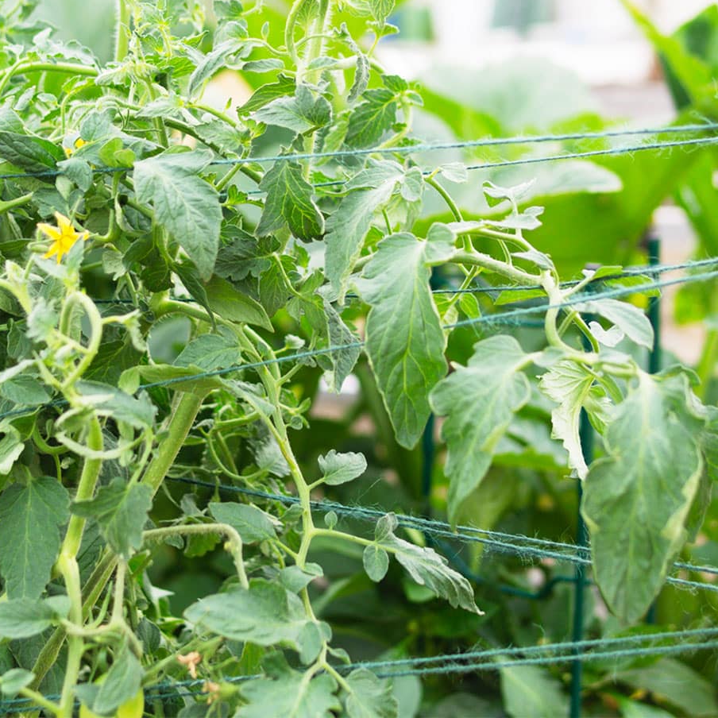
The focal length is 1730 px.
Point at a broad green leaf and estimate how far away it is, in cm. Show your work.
Location: (641, 495)
Opposite edges: (623, 619), (658, 380)
Apparent size = √((658 - 623)² + (619 - 380)²) = 242 px
Physical size ≈ 11.0 cm
Depth = focal length × physical size / apparent size = 1730 × 11.0 / 242 = 78.6 cm
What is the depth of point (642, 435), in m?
0.79
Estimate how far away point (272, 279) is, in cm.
91.1
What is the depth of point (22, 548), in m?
0.85
